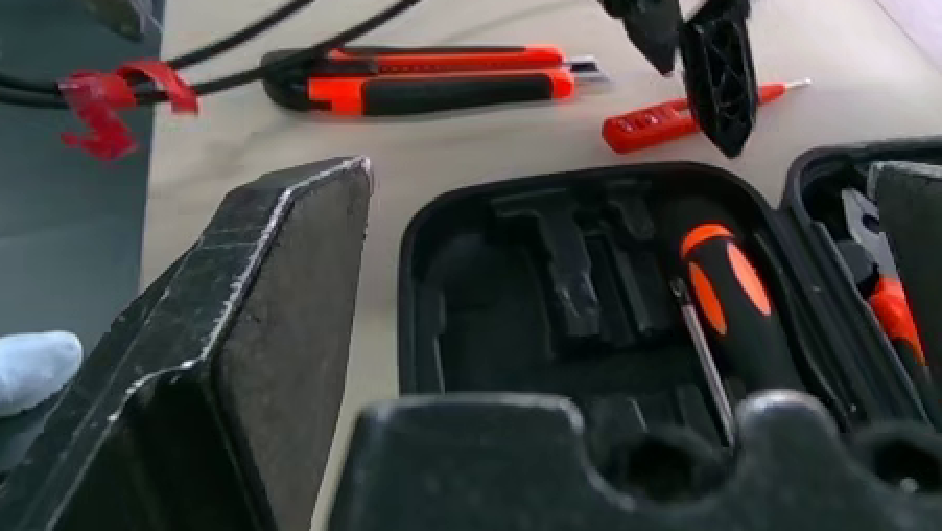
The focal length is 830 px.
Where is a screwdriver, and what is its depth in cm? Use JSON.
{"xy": [654, 124], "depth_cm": 35.5}
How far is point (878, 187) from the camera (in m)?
0.103
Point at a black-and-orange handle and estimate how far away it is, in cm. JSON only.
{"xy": [734, 302], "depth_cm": 28.1}
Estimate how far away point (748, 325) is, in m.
0.274
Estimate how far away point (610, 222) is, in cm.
30.9
